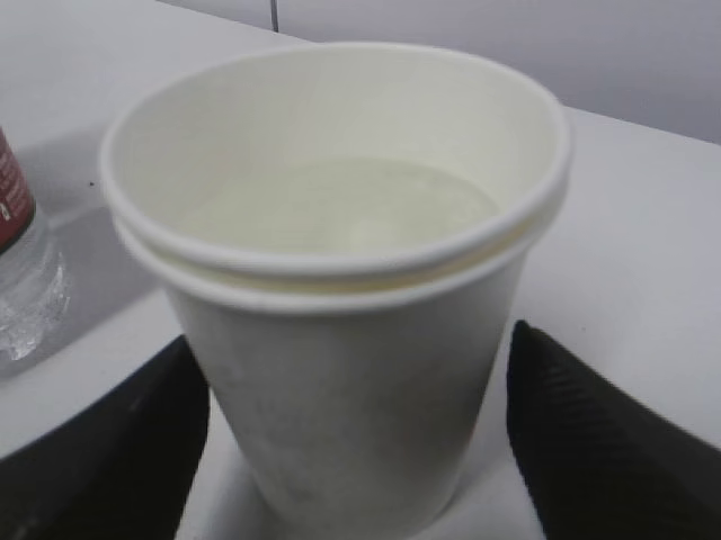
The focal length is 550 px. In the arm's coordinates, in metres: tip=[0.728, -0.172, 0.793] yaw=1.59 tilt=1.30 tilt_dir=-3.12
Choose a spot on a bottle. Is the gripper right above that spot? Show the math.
Bottle: at (28, 312)
Going straight down, the gripper lands at: (356, 443)
Offset right in the picture ≈ -0.099 m
Offset up in the picture ≈ 0.045 m
Picture right, in the arm's axes = (cos(yaw), sin(yaw)) = (cos(1.59), sin(1.59)) = (-0.019, 1.000)
Picture up, in the arm's axes = (-sin(yaw), cos(yaw)) = (-1.000, -0.019)
Move = offset right × picture right + offset up × picture up = -0.099 × (-0.019, 1.000) + 0.045 × (-1.000, -0.019) = (-0.043, -0.100) m
Goal = tip + move = (0.728, -0.172) + (-0.043, -0.100) = (0.685, -0.272) m
Distance to move = √((-0.043)² + (-0.100)²) = 0.109 m
Lined up (within 0.02 m)? 0.109 ≥ 0.02, so no
